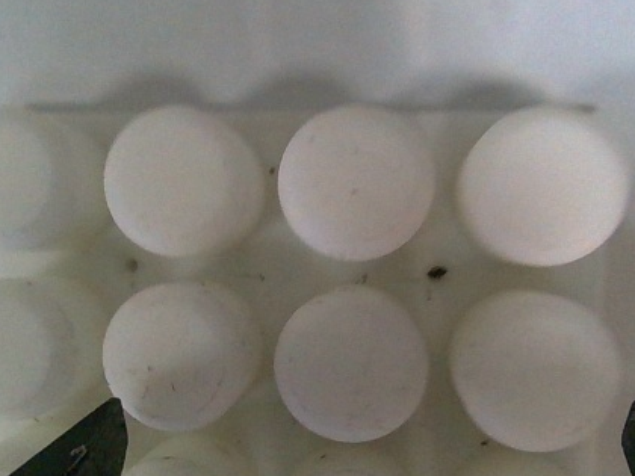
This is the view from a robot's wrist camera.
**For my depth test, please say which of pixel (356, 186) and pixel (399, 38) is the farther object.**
pixel (399, 38)

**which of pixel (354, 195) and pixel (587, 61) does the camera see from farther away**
pixel (587, 61)

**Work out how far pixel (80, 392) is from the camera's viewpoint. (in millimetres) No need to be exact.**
115

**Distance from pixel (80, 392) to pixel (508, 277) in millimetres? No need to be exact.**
88

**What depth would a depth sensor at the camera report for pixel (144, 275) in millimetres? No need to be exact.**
122

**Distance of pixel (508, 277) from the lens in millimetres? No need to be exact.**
121

